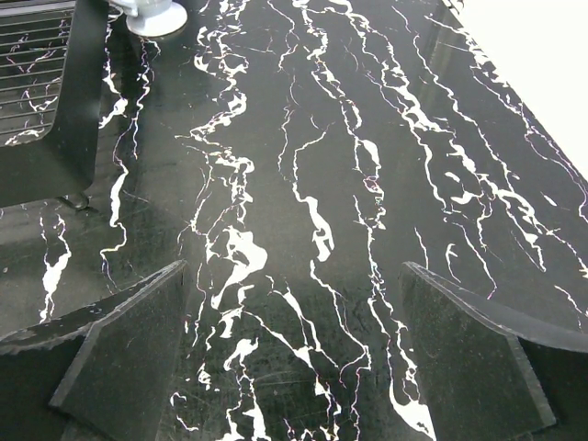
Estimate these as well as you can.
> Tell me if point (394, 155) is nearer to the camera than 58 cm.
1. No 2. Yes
2
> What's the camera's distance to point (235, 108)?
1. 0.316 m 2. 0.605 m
1
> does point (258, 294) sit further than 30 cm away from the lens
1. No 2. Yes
1
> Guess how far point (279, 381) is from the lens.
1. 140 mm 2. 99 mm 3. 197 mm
3
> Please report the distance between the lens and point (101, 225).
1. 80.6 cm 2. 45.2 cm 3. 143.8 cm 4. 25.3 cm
4
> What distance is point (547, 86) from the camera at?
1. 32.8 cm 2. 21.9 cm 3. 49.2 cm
1
